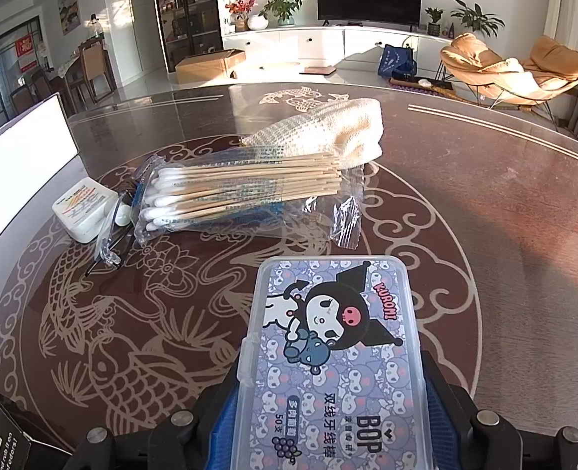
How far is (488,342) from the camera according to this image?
114 millimetres

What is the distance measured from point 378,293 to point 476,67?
1644mm

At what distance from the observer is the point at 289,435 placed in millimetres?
74

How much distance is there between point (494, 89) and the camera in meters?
1.172

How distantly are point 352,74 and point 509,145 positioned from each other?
93.37 inches

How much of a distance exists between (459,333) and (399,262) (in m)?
0.049

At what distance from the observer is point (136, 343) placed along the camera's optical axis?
0.448 feet

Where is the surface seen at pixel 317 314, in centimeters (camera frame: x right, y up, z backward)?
(1.0, -2.7, -10.2)

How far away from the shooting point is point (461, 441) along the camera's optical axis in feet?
0.181

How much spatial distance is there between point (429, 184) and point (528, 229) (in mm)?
79

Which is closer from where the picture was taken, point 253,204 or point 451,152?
point 253,204

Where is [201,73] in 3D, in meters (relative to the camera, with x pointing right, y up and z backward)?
(-0.852, 1.510, -2.510)

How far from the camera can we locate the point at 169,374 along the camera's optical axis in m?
0.123

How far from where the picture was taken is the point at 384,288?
0.346 feet

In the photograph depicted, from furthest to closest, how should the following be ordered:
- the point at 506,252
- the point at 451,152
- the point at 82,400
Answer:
the point at 451,152
the point at 506,252
the point at 82,400

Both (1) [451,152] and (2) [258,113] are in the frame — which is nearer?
(1) [451,152]

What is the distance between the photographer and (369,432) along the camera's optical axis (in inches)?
2.80
